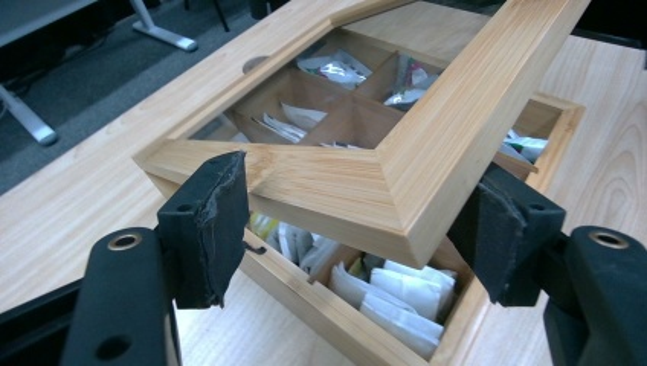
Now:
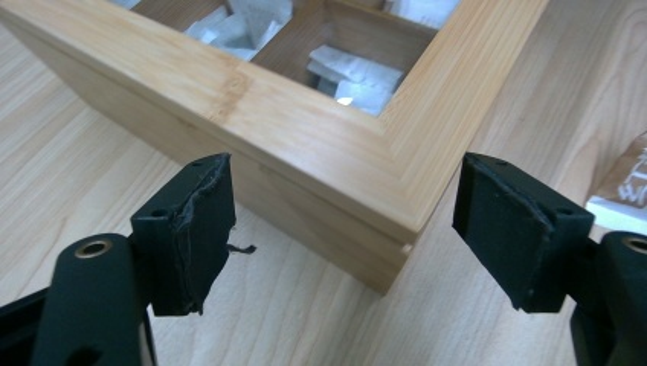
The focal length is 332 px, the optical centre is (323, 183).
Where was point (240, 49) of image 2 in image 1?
hidden
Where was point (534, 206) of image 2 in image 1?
on the gripper
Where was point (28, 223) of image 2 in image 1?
hidden
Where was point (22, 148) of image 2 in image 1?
hidden
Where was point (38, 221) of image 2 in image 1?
hidden
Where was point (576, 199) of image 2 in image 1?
hidden
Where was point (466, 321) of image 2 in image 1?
out of view
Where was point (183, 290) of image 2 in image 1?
on the gripper
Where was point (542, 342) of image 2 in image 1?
out of view
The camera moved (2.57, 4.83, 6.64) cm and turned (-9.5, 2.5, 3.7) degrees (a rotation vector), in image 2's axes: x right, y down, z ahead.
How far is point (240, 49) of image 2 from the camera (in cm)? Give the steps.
In image 1: hidden, so can't triangulate
Estimated depth ≈ 17.2 cm
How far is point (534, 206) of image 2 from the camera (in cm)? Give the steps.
In image 1: it moves with the camera, so can't triangulate
Estimated depth ≈ 6.8 cm
